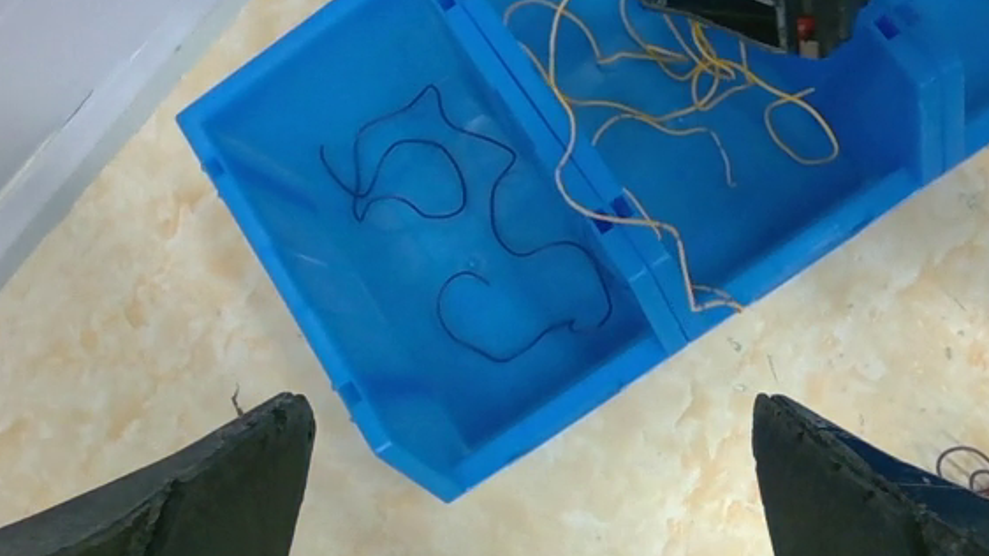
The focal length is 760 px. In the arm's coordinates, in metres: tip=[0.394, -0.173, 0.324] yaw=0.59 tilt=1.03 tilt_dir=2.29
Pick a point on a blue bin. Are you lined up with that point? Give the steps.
Blue bin: at (486, 307)
Going straight down, the gripper lands at: (634, 418)
Gap right in the picture ~ -0.088 m
Gap up in the picture ~ 0.067 m
Picture right, in the arm's axes = (cos(yaw), sin(yaw)) = (cos(0.59), sin(0.59)) = (0.831, 0.556)
Picture up, in the arm's axes = (-sin(yaw), cos(yaw)) = (-0.556, 0.831)
Move = gap right * picture right + gap up * picture up = -0.088 * (0.831, 0.556) + 0.067 * (-0.556, 0.831) = (-0.110, 0.007) m
Goal = tip + move = (0.394, -0.173) + (-0.110, 0.007) = (0.284, -0.166) m
Distance to move = sqrt((-0.110)**2 + 0.007**2) = 0.110 m
Lined up (within 0.02 m)? 0.110 >= 0.02, so no
